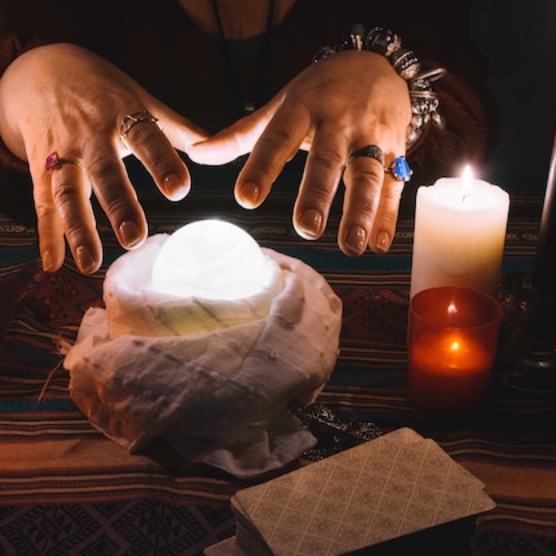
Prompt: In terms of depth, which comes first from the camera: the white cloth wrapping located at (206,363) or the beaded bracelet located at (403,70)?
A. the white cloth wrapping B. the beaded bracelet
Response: A. the white cloth wrapping

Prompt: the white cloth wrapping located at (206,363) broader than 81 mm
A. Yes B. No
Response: A. Yes

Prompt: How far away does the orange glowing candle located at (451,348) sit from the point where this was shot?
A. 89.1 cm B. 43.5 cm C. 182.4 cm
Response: A. 89.1 cm

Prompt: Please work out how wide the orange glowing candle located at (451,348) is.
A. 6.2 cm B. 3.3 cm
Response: A. 6.2 cm

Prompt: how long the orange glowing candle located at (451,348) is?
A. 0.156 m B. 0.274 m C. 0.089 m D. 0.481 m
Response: C. 0.089 m

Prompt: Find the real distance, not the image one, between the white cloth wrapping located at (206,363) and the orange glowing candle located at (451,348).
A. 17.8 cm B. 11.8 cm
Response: A. 17.8 cm

